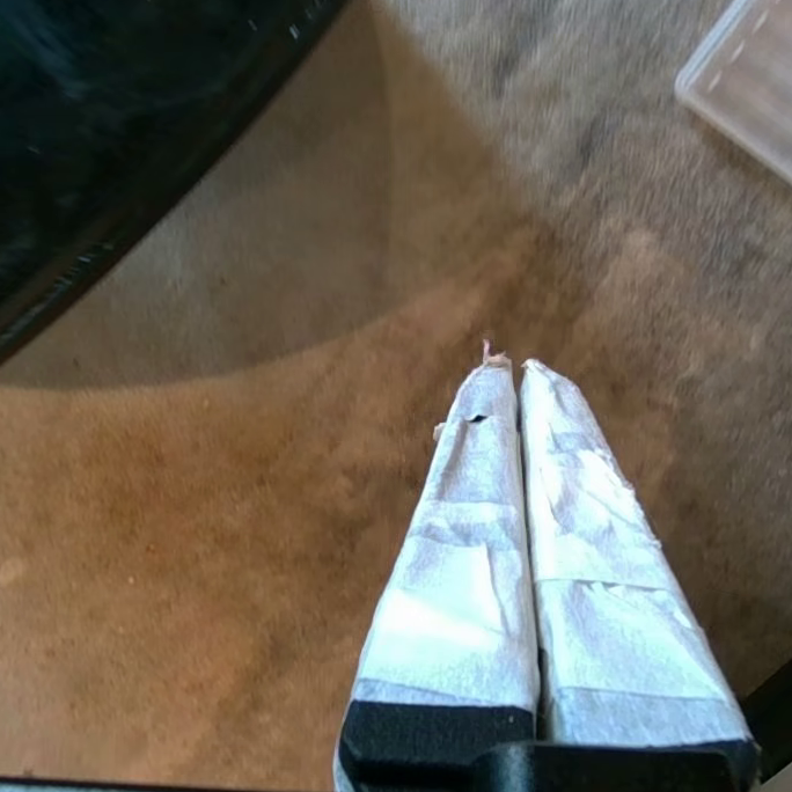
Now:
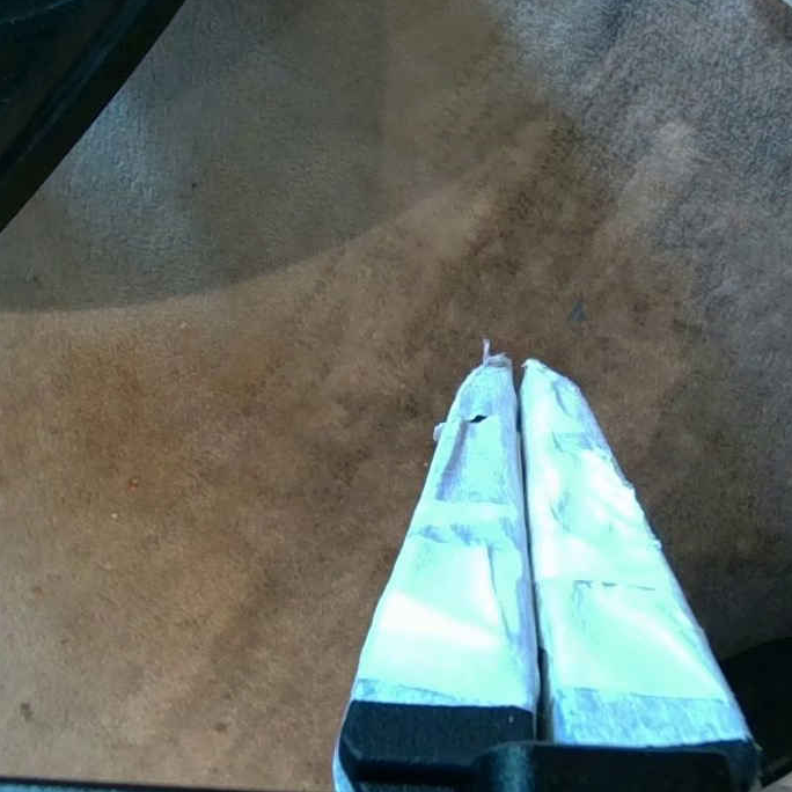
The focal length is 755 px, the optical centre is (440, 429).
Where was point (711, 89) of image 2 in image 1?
[670, 204]
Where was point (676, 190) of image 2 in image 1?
[645, 287]
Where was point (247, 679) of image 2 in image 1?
[248, 744]
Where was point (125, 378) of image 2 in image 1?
[150, 450]
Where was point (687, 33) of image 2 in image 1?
[648, 159]
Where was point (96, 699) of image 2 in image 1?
[99, 766]
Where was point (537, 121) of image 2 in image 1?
[523, 229]
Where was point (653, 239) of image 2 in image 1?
[626, 328]
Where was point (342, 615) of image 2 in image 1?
[342, 678]
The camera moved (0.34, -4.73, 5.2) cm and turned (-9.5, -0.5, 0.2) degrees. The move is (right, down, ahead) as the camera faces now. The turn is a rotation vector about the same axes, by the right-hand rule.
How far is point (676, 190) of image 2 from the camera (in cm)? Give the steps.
In image 1: (645, 287)
Lens distortion: small
Corrected for the turn = (645, 287) rotated by (9.5, 0.5, -0.2) degrees = (661, 151)
Parallax in y = 151 - 190 = -39 px
Pixels from centre = 151 - 429 = -278 px
Depth = (focal length × move down - pixels from centre × move ahead) / parallax = (755 × (-4.73) - (-278) × 5.2) / (-39) = (-3571.15 - (-1445.6)) / (-39) = -2125.55 / (-39) = 54.5 cm
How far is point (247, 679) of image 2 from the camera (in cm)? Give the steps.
In image 1: (248, 744)
Lens distortion: small
Corrected for the turn = (248, 744) rotated by (9.5, 0.5, -0.2) degrees = (266, 605)
Parallax in y = 605 - 679 = -74 px
Pixels from centre = 605 - 429 = 176 px
Depth = (focal length × move down - pixels from centre × move ahead) / parallax = (755 × (-4.73) - 176 × 5.2) / (-74) = (-3571.15 - 915.2) / (-74) = -4486.35 / (-74) = 60.6 cm
